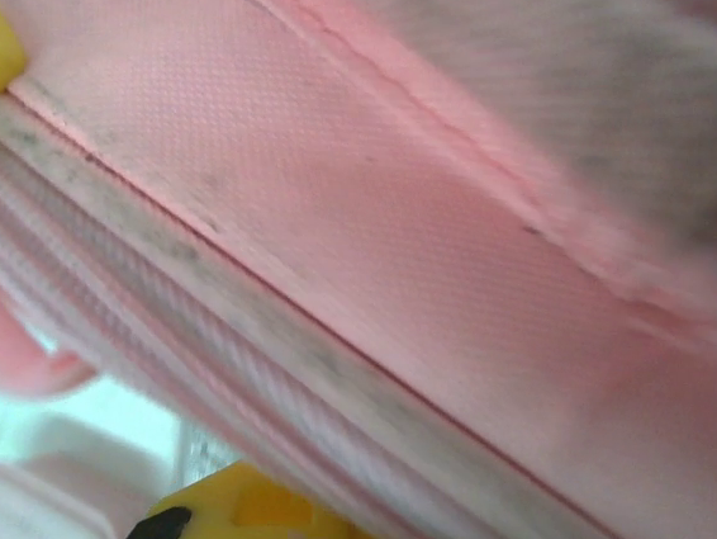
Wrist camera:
Depth to point 93,396, please. Measure in centimeters. No need to be exact. Answer: Roughly 22 centimeters.
Depth to point 96,420, please. Measure in centimeters. No need to be exact. Answer: Roughly 22 centimeters.
Depth to point 5,499, please. Measure in centimeters. No need to be exact. Answer: Roughly 19 centimeters.
